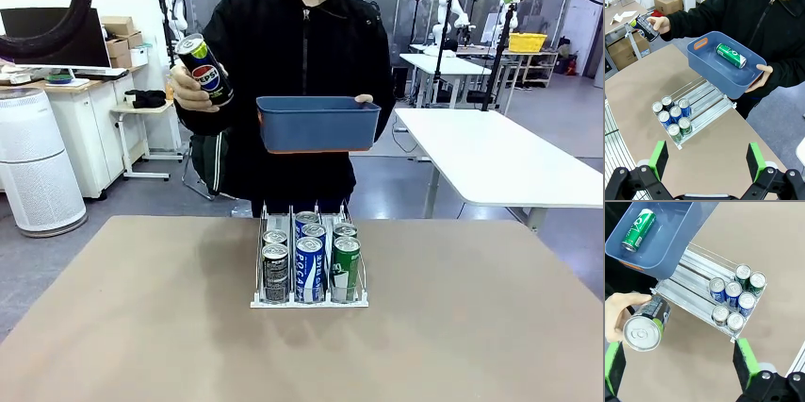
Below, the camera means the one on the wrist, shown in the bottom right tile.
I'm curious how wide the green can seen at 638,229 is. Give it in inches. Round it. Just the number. 2
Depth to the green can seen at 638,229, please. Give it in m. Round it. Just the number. 0.58
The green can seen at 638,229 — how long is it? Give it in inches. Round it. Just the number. 5
